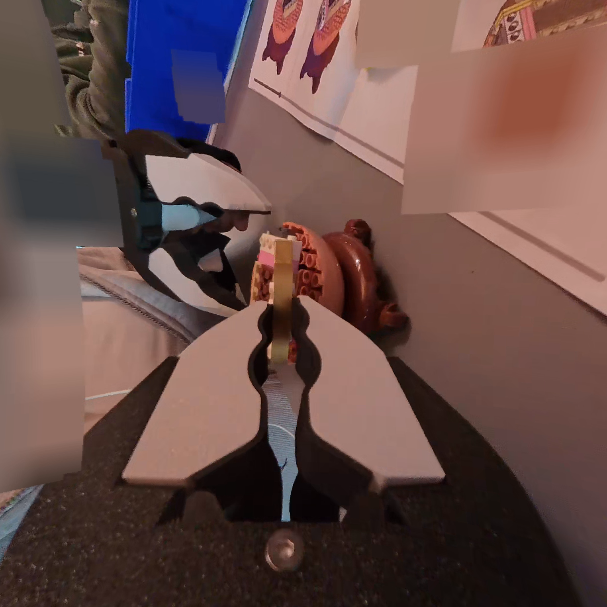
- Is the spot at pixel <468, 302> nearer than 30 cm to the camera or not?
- Yes.
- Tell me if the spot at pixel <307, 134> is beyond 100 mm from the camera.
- Yes.
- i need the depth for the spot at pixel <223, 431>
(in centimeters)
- I'd estimate 6.9 cm.
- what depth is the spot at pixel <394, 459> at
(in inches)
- Its depth is about 2.6 in.
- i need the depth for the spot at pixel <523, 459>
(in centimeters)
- The spot at pixel <523, 459> sits about 12.7 cm away.
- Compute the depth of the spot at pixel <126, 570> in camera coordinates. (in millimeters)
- Roughly 42 mm from the viewpoint.
